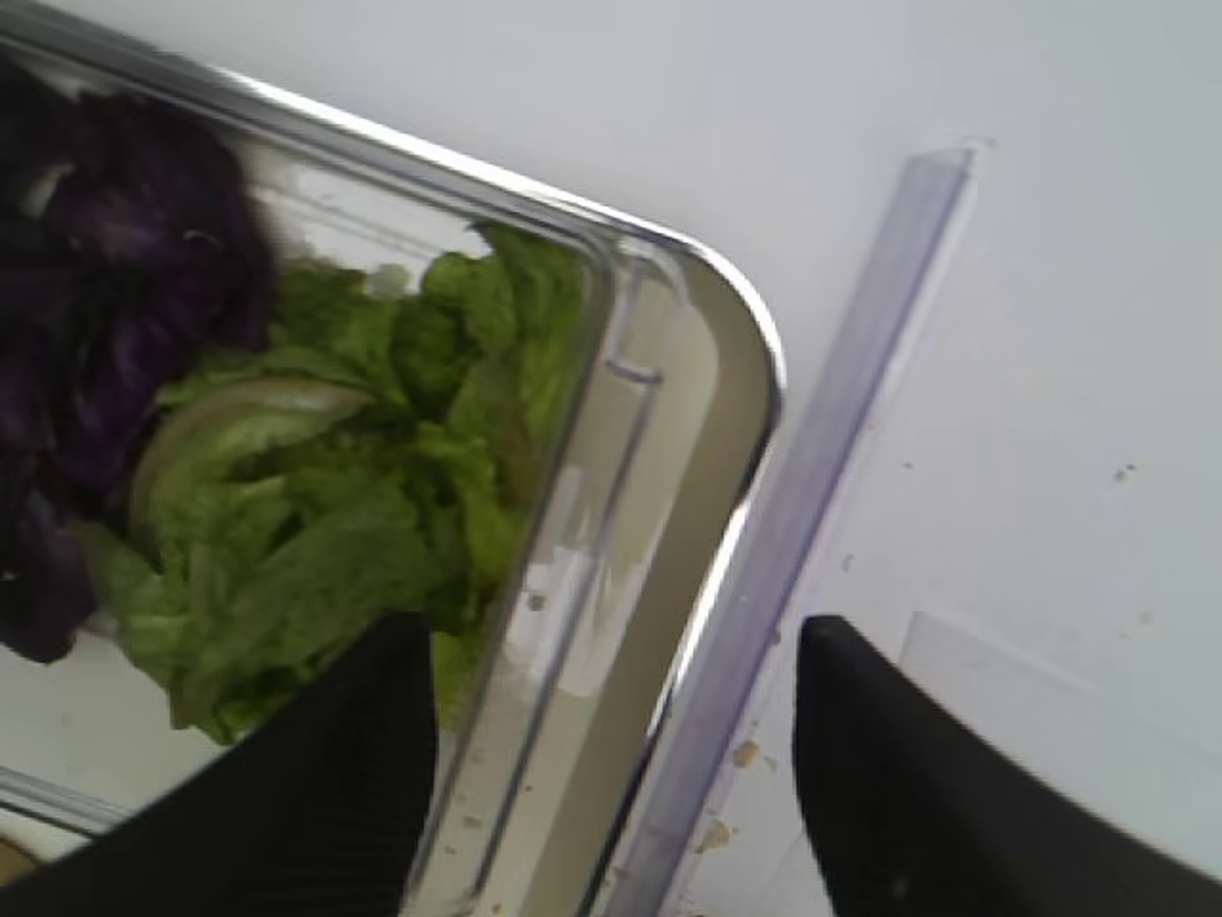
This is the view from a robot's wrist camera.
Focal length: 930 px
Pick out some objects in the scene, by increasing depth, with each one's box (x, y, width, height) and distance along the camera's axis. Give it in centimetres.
1. green lettuce: [76, 224, 508, 517]; 17.7 cm
2. purple cabbage: [0, 57, 275, 606]; 19.1 cm
3. clear plastic container: [0, 4, 781, 913]; 20.5 cm
4. clear plastic strip: [586, 151, 386, 766]; 22.1 cm

